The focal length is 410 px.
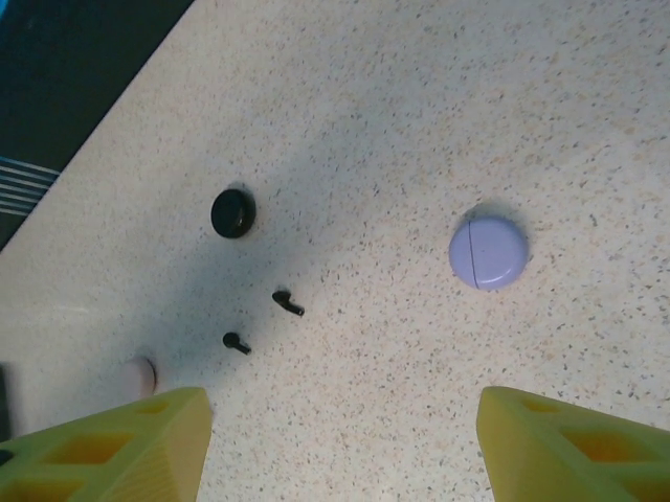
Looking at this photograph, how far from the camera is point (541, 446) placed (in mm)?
65

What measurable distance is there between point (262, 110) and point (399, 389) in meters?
0.291

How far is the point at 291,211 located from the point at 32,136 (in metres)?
0.425

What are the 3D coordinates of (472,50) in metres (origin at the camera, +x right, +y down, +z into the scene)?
(0.101, -0.151, 0.301)

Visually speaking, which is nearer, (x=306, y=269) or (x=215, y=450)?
(x=306, y=269)

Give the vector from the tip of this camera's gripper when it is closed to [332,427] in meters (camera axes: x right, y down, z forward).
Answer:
(-0.005, 0.106, 0.242)

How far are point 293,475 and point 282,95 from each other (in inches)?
13.65

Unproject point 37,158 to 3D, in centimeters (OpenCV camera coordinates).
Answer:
(-42.8, -13.9, 58.0)

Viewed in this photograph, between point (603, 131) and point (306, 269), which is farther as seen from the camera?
point (306, 269)

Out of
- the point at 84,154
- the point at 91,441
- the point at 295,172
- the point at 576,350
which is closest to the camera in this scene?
the point at 91,441

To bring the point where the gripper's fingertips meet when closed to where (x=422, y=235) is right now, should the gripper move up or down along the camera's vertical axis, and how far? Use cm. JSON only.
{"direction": "up", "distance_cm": 4.9}

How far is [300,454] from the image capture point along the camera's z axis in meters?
0.348

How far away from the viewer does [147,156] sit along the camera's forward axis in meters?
0.502

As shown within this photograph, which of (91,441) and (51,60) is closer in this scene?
(91,441)

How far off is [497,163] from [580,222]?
6.6 centimetres

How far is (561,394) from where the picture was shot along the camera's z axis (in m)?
0.252

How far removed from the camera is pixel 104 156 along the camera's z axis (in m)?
0.556

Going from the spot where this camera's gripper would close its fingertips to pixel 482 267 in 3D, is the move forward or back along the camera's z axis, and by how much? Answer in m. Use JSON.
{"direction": "forward", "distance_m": 0.172}

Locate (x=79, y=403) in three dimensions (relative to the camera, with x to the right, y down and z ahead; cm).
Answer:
(-33.9, 19.5, 53.5)

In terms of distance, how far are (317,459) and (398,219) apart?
209 millimetres

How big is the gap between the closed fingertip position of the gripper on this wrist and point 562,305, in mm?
216

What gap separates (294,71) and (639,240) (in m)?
0.313

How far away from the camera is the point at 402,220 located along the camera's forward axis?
0.318 meters

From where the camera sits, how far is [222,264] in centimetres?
41.7

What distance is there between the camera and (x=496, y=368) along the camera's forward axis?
273mm

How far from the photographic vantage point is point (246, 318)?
394 mm

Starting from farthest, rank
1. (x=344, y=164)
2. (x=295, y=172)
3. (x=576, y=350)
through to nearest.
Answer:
(x=295, y=172) → (x=344, y=164) → (x=576, y=350)
